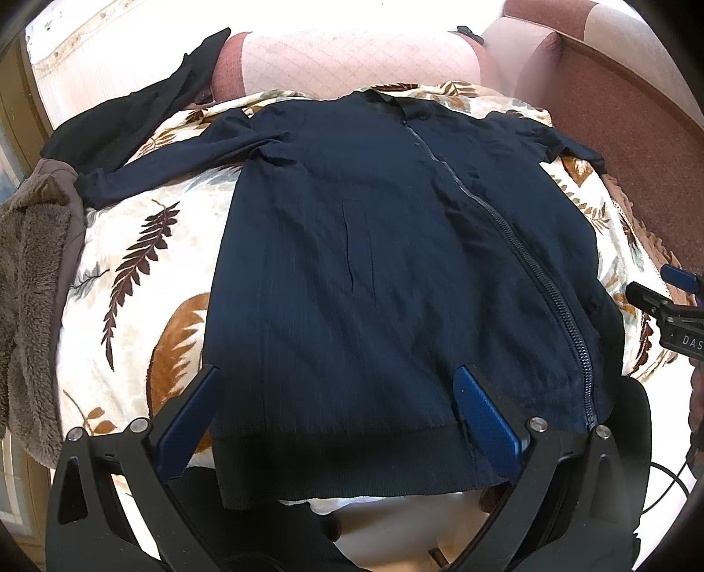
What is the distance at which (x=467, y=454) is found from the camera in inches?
4.99

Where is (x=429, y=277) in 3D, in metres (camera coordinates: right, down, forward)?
(0.071, -0.009, 0.208)

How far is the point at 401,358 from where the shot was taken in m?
0.17

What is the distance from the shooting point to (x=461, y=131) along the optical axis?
0.34 m

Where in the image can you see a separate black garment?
[132, 119]

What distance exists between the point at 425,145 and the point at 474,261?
208mm

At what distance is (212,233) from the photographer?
0.25 metres

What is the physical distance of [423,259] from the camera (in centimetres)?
21.7

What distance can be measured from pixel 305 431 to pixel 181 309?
14.5 centimetres

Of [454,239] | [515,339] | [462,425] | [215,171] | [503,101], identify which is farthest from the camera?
[503,101]

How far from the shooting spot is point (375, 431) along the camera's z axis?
143 mm

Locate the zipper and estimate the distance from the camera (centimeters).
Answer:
(519,246), 21.7 centimeters

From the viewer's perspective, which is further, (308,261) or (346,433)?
(308,261)

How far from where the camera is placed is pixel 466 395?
0.318 ft

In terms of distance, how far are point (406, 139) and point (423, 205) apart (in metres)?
0.15

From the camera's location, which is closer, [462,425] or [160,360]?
[462,425]

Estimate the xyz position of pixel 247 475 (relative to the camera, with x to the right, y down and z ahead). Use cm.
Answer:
(-5.5, 11.0, 12.5)

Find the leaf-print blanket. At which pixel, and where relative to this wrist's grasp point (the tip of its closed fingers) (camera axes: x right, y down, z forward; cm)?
[145,246], offset (-21.9, -8.2, 11.4)

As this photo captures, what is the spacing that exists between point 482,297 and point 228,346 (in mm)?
194

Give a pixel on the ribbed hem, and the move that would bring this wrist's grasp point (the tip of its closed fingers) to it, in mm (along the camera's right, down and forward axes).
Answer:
(343, 457), offset (2, 63, 4)

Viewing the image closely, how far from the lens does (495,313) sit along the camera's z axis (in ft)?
0.61
